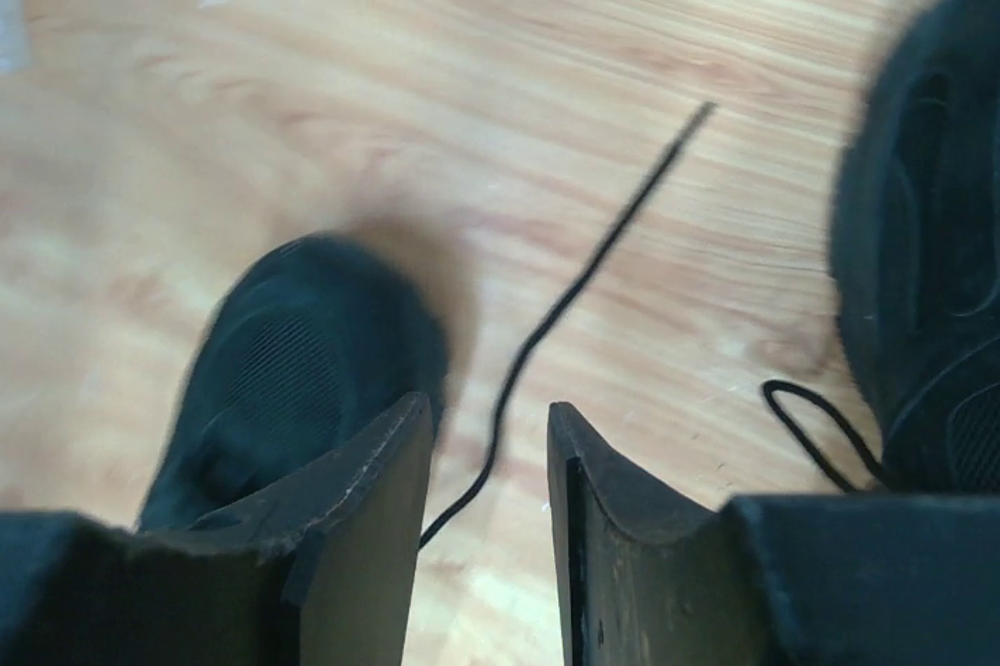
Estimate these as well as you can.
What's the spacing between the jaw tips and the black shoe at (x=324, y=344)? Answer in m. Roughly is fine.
0.08 metres
